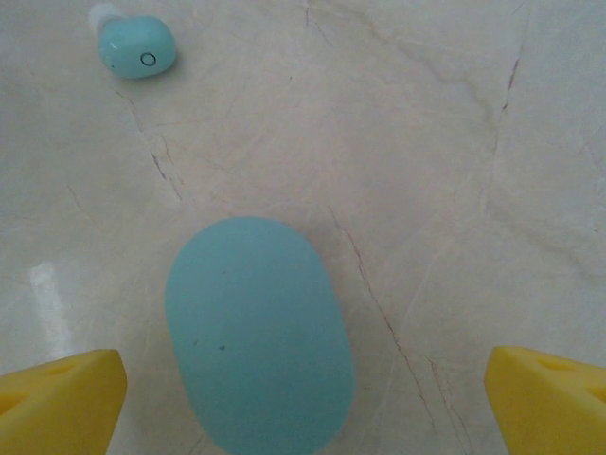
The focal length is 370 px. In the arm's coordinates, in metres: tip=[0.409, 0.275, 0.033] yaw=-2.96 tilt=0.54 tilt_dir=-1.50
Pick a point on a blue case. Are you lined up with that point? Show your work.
Blue case: at (260, 332)
Going straight down, the gripper lands at: (304, 369)
Offset right in the picture ≈ -0.010 m
Offset up in the picture ≈ 0.011 m
Picture right, in the arm's axes = (cos(yaw), sin(yaw)) = (cos(-2.96), sin(-2.96)) = (-0.984, -0.181)
Picture up, in the arm's axes = (-sin(yaw), cos(yaw)) = (0.181, -0.984)
Move = offset right · picture right + offset up · picture up = -0.010 · (-0.984, -0.181) + 0.011 · (0.181, -0.984) = (0.012, -0.009) m
Target = tip + move = (0.409, 0.275) + (0.012, -0.009) = (0.421, 0.266) m
Distance to move = √(0.012² + (-0.009)²) = 0.015 m
Lined up (within 0.02 m)? 0.015 < 0.02, so yes
